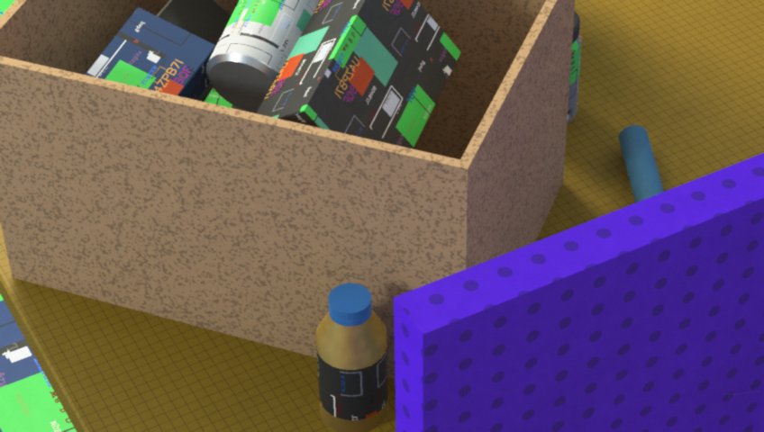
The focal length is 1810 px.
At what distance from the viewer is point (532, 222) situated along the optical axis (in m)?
1.431

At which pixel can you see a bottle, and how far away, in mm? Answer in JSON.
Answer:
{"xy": [352, 362], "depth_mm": 1260}

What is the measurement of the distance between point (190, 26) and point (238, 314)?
9.49 inches

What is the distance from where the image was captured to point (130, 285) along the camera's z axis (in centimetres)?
139.4

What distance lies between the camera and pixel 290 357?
136.9 centimetres

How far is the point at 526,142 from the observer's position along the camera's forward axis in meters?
1.345

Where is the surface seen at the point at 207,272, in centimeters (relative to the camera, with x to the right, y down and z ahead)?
(-13.0, 4.2, 135.1)

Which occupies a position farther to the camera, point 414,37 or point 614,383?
point 414,37

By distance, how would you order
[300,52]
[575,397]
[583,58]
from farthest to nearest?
[583,58] → [300,52] → [575,397]

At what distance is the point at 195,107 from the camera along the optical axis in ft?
4.083

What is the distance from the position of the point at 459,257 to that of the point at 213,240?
0.640 feet

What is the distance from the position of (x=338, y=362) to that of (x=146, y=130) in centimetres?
21.3

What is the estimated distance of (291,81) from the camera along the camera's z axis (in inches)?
50.69

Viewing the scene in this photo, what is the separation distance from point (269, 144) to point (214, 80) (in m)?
0.120

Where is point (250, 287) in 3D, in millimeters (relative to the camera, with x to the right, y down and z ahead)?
(-98, 53, 1344)

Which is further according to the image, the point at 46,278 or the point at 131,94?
the point at 46,278

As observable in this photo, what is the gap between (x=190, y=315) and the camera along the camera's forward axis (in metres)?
1.390

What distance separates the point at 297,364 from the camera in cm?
136.3
